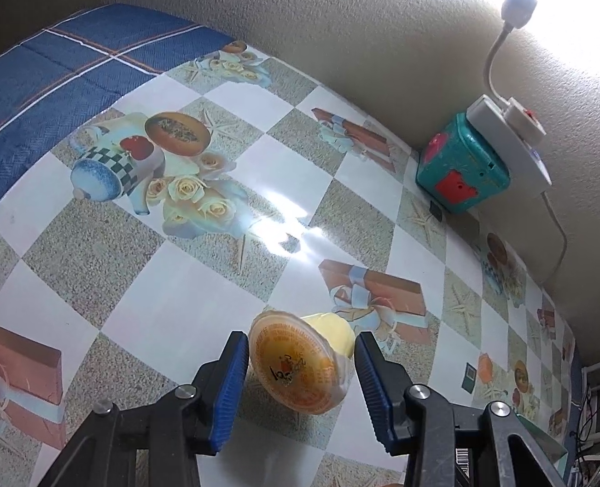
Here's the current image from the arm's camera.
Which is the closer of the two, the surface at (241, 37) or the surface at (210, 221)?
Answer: Pretty sure it's the surface at (210, 221).
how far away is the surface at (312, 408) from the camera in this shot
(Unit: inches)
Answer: Maybe 3.8 inches.
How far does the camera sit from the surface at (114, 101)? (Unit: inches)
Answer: About 6.5 inches.
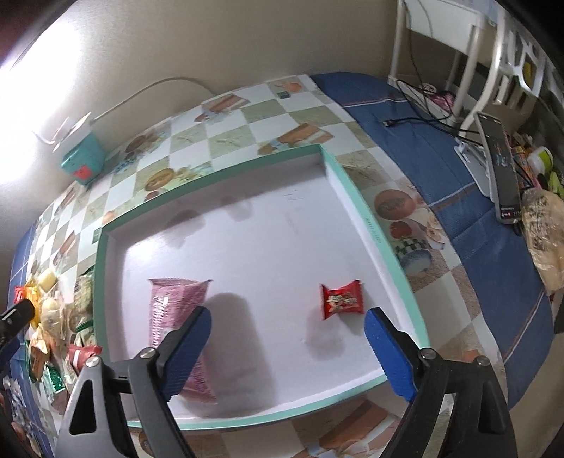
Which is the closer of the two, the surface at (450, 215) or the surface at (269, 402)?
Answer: Pretty sure it's the surface at (269, 402).
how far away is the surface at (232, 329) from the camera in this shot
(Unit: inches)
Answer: Maybe 6.7 inches.
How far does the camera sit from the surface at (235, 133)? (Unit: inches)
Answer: About 11.0 inches.
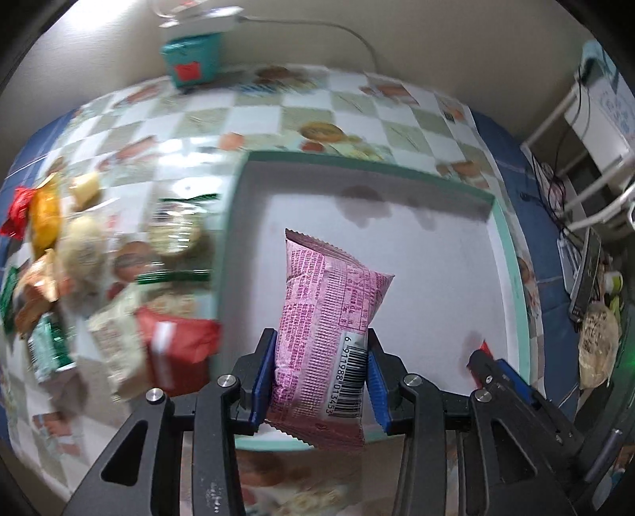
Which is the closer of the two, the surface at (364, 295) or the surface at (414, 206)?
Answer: Pretty sure it's the surface at (364, 295).
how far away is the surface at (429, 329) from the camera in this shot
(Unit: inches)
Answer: Maybe 7.6 inches.
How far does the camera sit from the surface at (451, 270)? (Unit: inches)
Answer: About 8.5 inches.
